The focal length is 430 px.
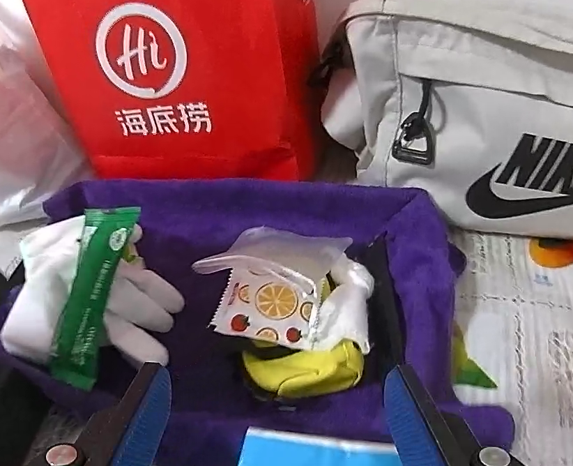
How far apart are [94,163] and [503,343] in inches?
16.19

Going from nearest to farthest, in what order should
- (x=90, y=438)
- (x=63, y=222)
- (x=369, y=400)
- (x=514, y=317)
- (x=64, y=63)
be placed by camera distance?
(x=90, y=438) → (x=369, y=400) → (x=514, y=317) → (x=63, y=222) → (x=64, y=63)

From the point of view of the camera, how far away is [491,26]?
0.253m

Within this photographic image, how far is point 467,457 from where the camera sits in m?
0.073

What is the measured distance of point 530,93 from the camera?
257mm

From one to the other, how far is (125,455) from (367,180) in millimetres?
303

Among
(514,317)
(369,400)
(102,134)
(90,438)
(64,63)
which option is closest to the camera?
(90,438)

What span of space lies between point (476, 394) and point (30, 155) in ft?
1.466

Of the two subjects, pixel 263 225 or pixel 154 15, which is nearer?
pixel 154 15

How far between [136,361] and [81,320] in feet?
0.145

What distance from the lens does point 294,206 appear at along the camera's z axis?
13.94 inches

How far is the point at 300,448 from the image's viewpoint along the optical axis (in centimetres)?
17.1

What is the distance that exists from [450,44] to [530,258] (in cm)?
17.9

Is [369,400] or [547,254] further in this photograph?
[547,254]

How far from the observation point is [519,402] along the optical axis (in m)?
0.227

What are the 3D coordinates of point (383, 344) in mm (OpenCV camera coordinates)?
(60, 69, 255)

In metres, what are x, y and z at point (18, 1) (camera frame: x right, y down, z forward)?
(-0.328, -0.295, 0.400)

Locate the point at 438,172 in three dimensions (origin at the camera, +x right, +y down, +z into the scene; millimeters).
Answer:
(114, -46, 307)

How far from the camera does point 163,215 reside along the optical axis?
1.256ft

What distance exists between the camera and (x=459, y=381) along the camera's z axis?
9.64 inches

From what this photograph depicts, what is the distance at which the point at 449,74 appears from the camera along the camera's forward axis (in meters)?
0.273

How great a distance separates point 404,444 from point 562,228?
0.286 m

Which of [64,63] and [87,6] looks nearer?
[87,6]
